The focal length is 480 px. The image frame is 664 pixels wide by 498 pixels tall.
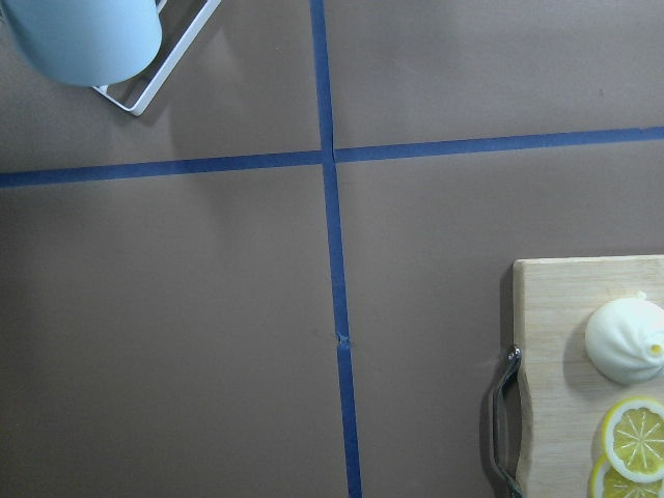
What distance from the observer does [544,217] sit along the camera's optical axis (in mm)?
358

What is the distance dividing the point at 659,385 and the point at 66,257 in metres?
0.44

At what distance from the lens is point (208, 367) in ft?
1.15

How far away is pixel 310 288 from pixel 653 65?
305 mm

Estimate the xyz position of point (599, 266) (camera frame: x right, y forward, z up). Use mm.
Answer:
(191, 345, -10)

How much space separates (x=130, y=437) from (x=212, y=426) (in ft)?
0.19

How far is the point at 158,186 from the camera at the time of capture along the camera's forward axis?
346 millimetres

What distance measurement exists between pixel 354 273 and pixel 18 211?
244 mm

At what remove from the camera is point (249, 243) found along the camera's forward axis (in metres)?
0.35

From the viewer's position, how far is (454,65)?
353 mm

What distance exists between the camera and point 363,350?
354mm

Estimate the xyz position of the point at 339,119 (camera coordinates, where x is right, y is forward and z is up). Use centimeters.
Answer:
(0.5, 35.1, 9.6)

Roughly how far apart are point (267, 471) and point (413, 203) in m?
0.22

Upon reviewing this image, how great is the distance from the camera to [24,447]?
13.60 inches

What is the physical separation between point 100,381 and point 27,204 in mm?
136

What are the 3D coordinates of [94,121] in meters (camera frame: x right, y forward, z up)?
(-0.169, 0.343, 0.093)

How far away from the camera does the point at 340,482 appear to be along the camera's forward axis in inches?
13.98

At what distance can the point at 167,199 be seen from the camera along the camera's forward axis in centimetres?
34.6
